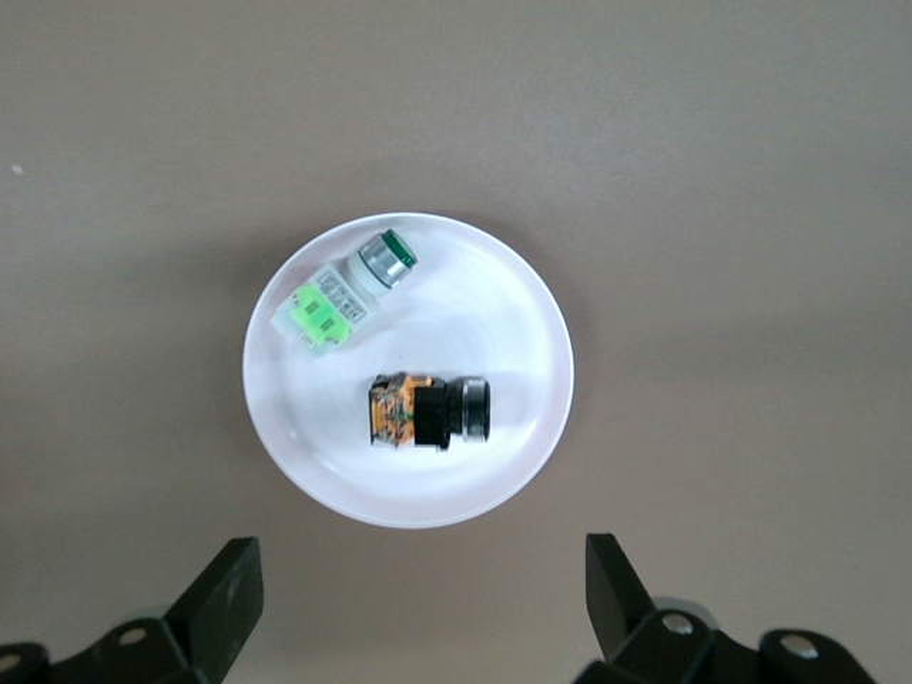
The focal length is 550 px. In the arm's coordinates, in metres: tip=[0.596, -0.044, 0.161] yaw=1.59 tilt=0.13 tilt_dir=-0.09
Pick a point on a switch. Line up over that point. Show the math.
Switch: at (428, 409)
Spot straight below the gripper: (440, 387)
Error right in the image ≈ -0.007 m
Error up in the image ≈ -0.010 m
Image right, in the arm's axes = (cos(yaw), sin(yaw)) = (cos(1.59), sin(1.59)) = (-0.019, 1.000)
Image up, in the arm's axes = (-sin(yaw), cos(yaw)) = (-1.000, -0.019)
Move = error right · image right + error up · image up = -0.007 · (-0.019, 1.000) + (-0.010) · (-1.000, -0.019) = (0.010, -0.007) m
New position = tip + move = (0.596, -0.044) + (0.010, -0.007) = (0.606, -0.051) m
Distance to move = √(0.010² + (-0.007)²) = 0.012 m
Lined up before the move (within 0.02 m)? 0.012 < 0.02, so yes
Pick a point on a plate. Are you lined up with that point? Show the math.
Plate: at (543, 428)
Spot straight below the gripper: (440, 387)
Error right in the image ≈ 0.059 m
Error up in the image ≈ -0.028 m
Image right, in the arm's axes = (cos(yaw), sin(yaw)) = (cos(1.59), sin(1.59)) = (-0.019, 1.000)
Image up, in the arm's axes = (-sin(yaw), cos(yaw)) = (-1.000, -0.019)
Move = error right · image right + error up · image up = 0.059 · (-0.019, 1.000) + (-0.028) · (-1.000, -0.019) = (0.027, 0.060) m
New position = tip + move = (0.596, -0.044) + (0.027, 0.060) = (0.623, 0.016) m
Distance to move = √(0.027² + 0.060²) = 0.066 m
Lined up (within 0.02 m)? 0.066 ≥ 0.02, so no
